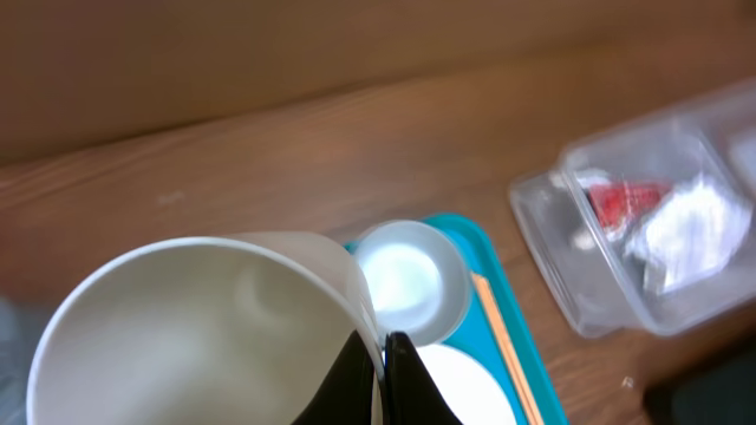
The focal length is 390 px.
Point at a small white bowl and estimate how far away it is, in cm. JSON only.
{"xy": [408, 257], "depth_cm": 40.5}
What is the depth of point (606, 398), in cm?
40.6
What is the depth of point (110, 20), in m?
0.281
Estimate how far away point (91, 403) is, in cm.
10.4
